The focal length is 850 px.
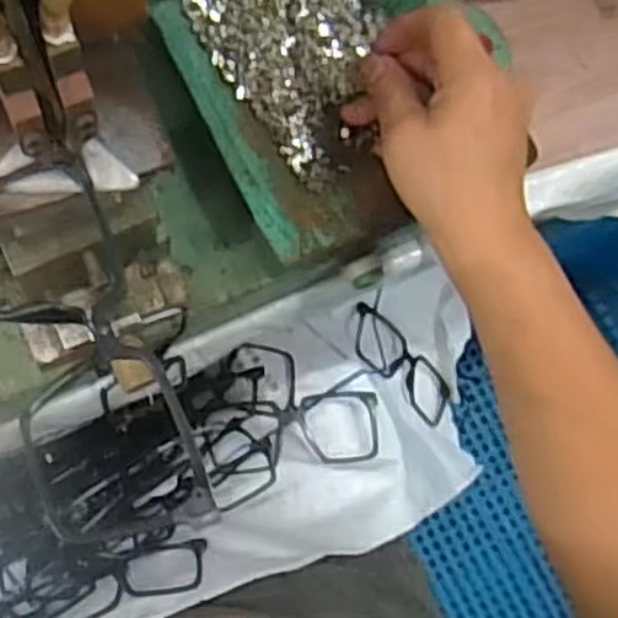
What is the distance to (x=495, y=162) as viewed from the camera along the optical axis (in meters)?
0.398

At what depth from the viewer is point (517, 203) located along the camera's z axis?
41.1cm

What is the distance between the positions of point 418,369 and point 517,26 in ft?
1.200

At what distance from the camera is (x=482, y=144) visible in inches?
15.48

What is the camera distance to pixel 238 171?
0.431 m

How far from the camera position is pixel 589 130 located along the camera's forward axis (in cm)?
55.4

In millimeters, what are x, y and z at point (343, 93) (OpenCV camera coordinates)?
(16, -116, 461)

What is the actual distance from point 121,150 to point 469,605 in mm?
434

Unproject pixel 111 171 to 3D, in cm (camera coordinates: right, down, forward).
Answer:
(-7.3, -5.1, 30.2)

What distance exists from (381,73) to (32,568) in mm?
397

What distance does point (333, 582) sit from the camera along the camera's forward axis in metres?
0.584

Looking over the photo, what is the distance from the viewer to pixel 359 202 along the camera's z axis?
444 mm

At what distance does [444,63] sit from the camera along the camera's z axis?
1.315 feet

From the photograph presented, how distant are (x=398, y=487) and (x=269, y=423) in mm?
104

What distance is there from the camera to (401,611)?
589 millimetres

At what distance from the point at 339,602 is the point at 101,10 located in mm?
438

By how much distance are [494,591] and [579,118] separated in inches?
12.42

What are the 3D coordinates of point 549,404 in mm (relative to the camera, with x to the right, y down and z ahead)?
(103, 42, 406)
